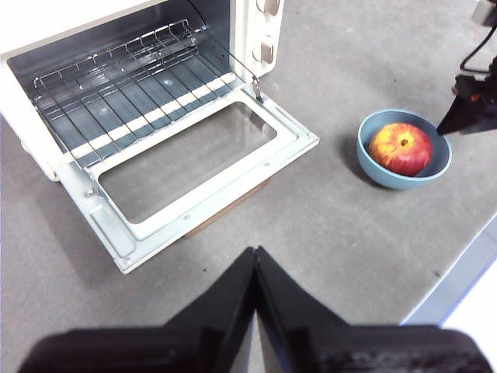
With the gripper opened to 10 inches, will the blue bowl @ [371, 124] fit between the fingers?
Yes.

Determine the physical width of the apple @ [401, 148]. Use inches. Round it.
3 inches.

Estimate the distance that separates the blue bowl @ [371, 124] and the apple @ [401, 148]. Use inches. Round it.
2 inches.

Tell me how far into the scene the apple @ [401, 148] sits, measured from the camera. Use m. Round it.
0.45 meters.

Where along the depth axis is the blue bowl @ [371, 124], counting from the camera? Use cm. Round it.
49 centimeters.

